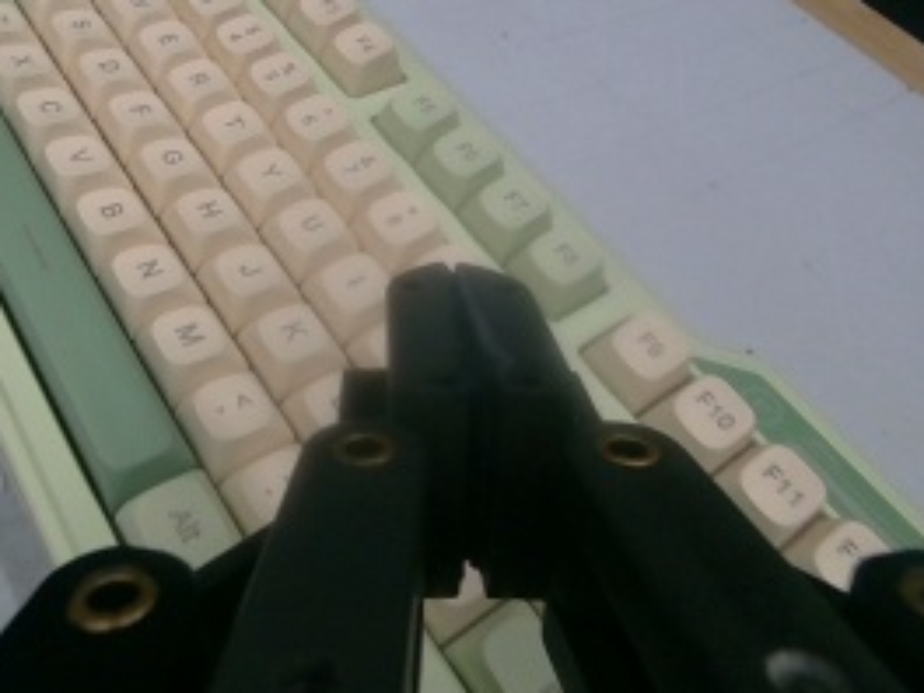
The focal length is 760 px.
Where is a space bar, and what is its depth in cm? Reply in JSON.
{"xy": [127, 439], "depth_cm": 14.0}
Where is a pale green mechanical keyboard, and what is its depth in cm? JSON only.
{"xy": [176, 148], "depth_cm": 18.4}
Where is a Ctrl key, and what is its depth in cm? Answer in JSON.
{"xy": [173, 519], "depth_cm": 13.3}
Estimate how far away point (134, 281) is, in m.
0.159
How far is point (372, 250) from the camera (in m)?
0.178
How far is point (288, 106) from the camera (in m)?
0.200
